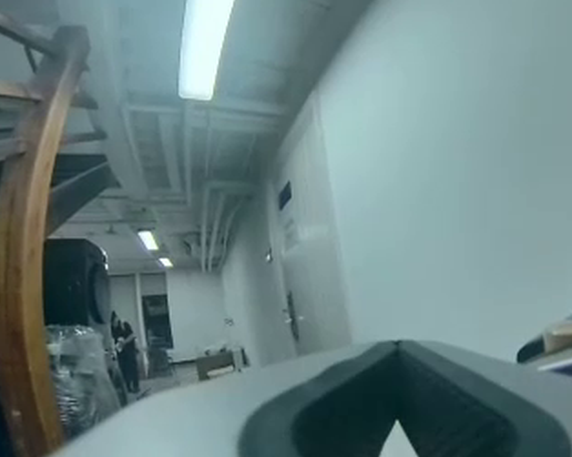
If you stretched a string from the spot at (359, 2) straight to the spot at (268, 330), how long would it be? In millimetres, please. It's about 1538 millimetres.
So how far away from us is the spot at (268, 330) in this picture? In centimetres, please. Depth: 154.2 centimetres.
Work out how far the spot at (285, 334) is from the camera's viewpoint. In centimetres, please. The depth is 135.0 centimetres.
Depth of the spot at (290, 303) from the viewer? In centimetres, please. Somewhere near 123.4 centimetres.
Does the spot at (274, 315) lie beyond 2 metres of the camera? no
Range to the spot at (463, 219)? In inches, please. I'd estimate 18.2 inches.
